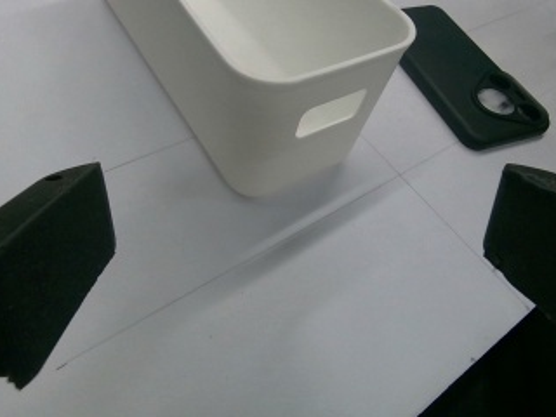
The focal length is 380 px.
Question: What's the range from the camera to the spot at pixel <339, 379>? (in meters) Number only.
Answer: 0.176

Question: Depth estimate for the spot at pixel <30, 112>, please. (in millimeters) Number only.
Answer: 236

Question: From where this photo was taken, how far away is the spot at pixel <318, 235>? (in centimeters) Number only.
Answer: 21.7

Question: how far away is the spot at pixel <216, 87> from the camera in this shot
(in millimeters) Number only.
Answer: 167

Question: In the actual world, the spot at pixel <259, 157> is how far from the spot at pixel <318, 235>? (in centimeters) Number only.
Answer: 6.2

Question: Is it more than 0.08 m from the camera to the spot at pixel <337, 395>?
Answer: Yes

